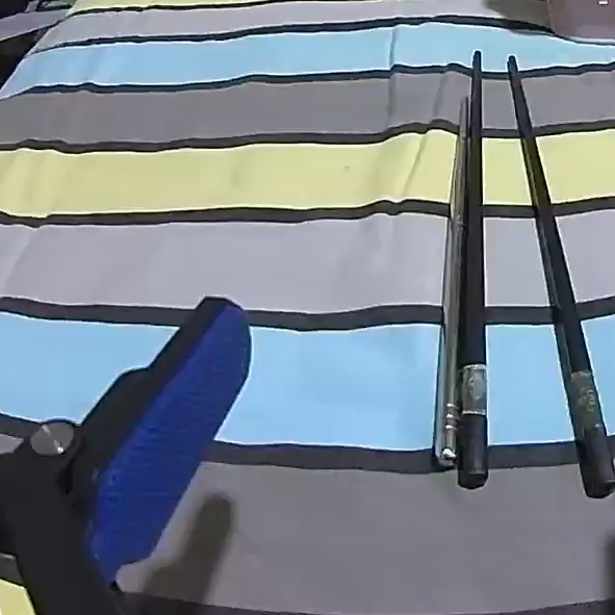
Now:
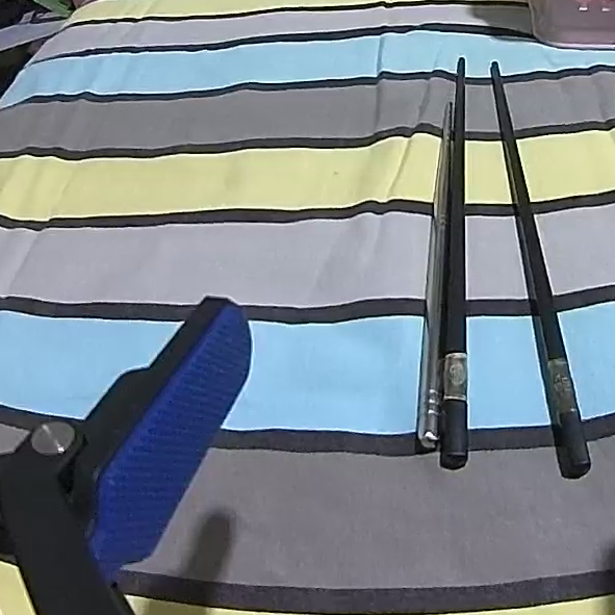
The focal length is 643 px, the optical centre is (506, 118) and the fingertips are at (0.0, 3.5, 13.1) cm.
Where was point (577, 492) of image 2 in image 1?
[602, 513]
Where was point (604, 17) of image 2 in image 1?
out of view
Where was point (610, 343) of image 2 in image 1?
out of view
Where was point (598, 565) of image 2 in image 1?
out of view
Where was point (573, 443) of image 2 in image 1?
[599, 461]
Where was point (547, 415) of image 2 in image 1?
[571, 430]
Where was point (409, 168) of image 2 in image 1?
[423, 166]
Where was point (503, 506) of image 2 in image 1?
[524, 527]
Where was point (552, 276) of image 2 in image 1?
[574, 282]
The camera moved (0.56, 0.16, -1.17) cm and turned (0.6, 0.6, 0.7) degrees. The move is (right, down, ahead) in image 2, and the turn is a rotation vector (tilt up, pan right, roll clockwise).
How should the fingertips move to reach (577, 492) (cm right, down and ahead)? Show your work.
Same point in image 1: (602, 513)
Lens distortion: too large to triangulate
Depth by eye ≈ 15.6 cm
Right of the camera ≈ 2.0 cm
Down from the camera ≈ 10.4 cm
Offset = (right, down, depth) − fingertips = (2.0, 10.4, 15.6) − (0.0, 3.5, 13.1) = (2.0, 6.9, 2.5) cm
Is that point where the fingertips would close? no
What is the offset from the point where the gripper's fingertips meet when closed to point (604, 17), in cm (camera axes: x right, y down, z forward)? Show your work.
Same point in image 1: out of view, so can't triangulate
Depth by eye ≈ 37.2 cm
Right of the camera ≈ 5.8 cm
Down from the camera ≈ -6.0 cm
Offset = (right, down, depth) − fingertips = (5.8, -6.0, 37.2) − (0.0, 3.5, 13.1) = (5.8, -9.5, 24.1) cm
Is that point where the fingertips would close? no
